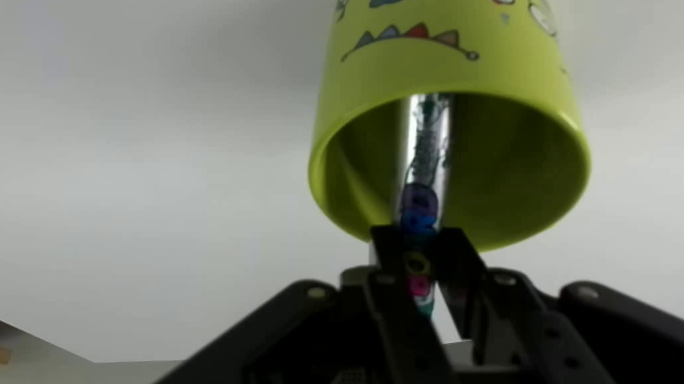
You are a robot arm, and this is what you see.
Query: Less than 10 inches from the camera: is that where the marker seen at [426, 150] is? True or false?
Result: True
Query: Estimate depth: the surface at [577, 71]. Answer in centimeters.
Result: 23.5 centimeters
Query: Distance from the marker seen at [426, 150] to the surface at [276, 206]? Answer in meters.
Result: 0.206 meters
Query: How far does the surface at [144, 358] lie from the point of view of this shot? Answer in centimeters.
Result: 67.3 centimeters
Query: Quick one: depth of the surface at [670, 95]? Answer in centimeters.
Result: 24.1 centimeters
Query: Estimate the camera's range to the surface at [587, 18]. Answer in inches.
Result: 8.3 inches
